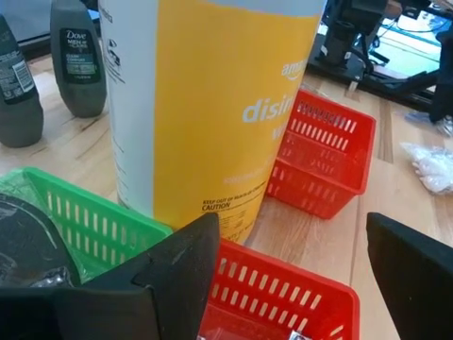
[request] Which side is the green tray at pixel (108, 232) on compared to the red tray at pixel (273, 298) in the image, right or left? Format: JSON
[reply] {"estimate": "left"}
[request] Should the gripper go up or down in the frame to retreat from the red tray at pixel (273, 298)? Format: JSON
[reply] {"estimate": "up"}
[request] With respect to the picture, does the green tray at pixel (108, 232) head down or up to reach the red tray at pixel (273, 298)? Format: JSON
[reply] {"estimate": "down"}
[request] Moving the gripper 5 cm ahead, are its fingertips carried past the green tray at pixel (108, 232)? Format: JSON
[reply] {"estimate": false}
